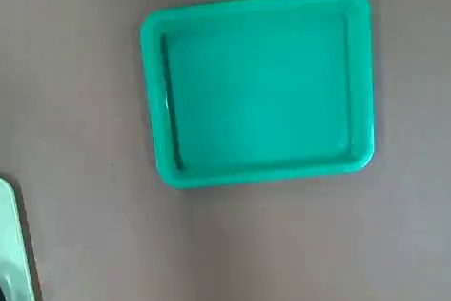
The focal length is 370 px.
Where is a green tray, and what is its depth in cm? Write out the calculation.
Location: (256, 85)
Edges: (147, 99), (373, 77)
Span in the image = √((373 - 147)² + (99 - 77)²) = 227 px
Actual span ≈ 33.7 cm
Distance from the camera = focal length × actual span / span in the image = 370 × 33.7 / 227 = 54.9 cm
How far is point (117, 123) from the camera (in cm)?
59.3
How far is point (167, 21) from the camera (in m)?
0.54
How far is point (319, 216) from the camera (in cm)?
60.2
